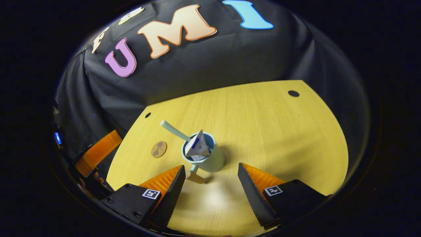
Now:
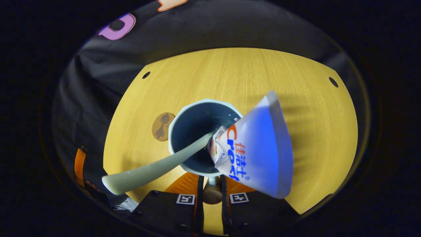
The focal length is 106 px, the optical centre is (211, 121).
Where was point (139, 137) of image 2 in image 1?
[142, 156]
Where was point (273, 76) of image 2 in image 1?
[230, 108]
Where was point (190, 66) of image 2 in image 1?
[178, 109]
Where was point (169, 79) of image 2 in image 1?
[164, 118]
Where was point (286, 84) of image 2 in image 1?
[239, 111]
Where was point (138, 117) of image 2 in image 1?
[143, 144]
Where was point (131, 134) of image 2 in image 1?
[136, 155]
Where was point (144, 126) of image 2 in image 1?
[147, 149]
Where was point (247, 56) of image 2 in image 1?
[216, 96]
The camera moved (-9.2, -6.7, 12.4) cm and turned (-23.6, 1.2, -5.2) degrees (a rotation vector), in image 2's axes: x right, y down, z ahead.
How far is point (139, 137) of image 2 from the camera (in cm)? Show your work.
Match in image 1: (142, 156)
Lens distortion: too large to triangulate
Depth ≈ 26.7 cm
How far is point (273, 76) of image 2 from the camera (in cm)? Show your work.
Match in image 1: (230, 108)
Lens distortion: too large to triangulate
Depth ≈ 22.8 cm
